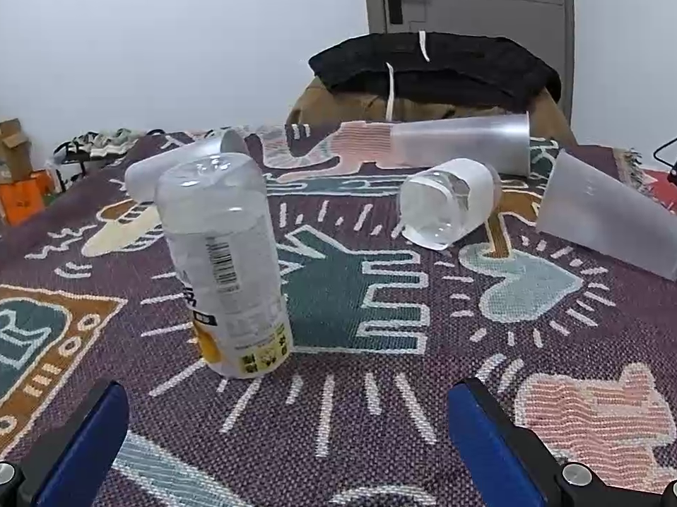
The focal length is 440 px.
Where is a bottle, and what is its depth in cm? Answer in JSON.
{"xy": [213, 207], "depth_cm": 21.6}
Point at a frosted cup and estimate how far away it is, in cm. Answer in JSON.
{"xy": [594, 210], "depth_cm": 31.1}
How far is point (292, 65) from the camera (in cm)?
173.5
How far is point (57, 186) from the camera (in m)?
2.231
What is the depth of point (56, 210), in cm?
50.0
